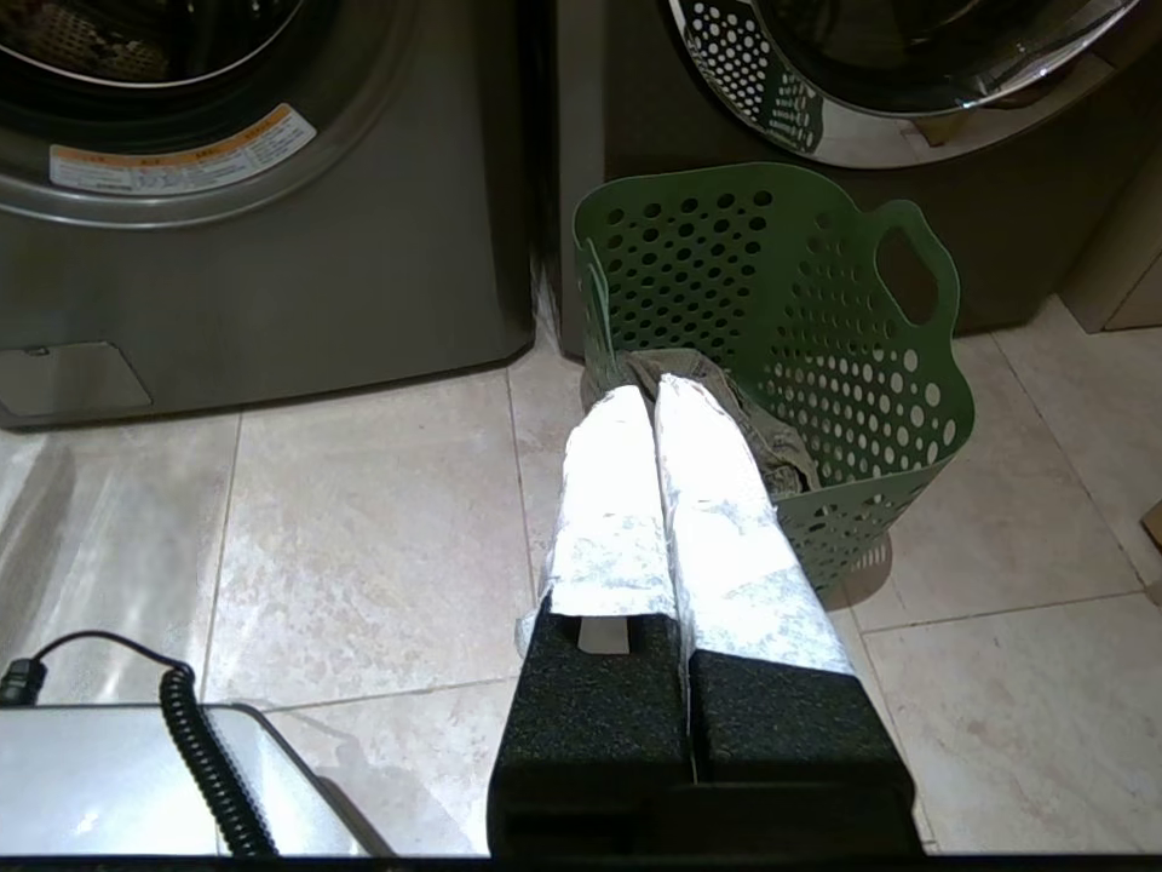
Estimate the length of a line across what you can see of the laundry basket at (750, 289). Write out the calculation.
Actual span ≈ 40.4 cm
Endpoints: (631, 178), (942, 468)
Span in the image = √((942 − 631)² + (468 − 178)²) = 425 px
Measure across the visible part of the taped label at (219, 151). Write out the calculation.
Actual span ≈ 25.2 cm
Endpoints: (53, 182), (315, 134)
Span in the image = √((315 − 53)² + (182 − 134)²) = 266 px
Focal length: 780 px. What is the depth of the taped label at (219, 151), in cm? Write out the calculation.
Distance = focal length × actual span / span in the image = 780 × 25.2 / 266 = 73.9 cm
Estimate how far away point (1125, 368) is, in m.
1.097
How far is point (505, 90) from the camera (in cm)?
75.0
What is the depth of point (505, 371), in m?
1.058
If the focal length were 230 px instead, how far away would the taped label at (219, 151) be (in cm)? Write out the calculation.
Distance = focal length × actual span / span in the image = 230 × 25.2 / 266 = 21.8 cm
